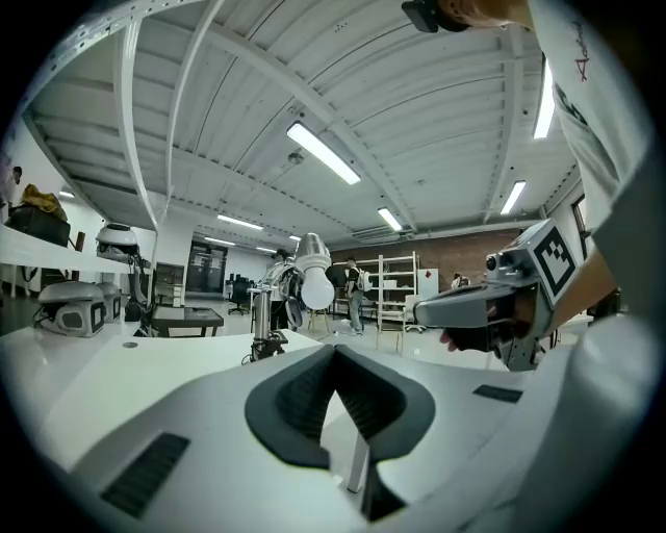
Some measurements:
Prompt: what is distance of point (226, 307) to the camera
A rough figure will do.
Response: 455 centimetres.

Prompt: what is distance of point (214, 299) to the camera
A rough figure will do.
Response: 468 centimetres.

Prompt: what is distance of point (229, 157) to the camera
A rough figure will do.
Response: 193 centimetres.

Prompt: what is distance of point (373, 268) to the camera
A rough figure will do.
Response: 491 centimetres.

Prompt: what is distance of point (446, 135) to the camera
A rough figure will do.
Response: 138 centimetres.

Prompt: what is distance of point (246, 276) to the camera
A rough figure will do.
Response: 514 centimetres.

